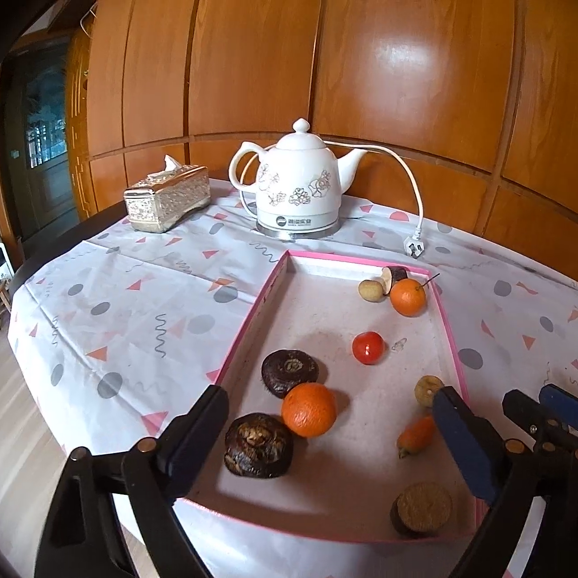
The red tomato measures 2.8 cm across.
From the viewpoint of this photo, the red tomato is 22.9 cm away.
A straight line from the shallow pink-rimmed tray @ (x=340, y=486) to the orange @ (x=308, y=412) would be 5.7 cm long.
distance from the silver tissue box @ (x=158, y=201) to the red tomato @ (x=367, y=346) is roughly 45.1 cm
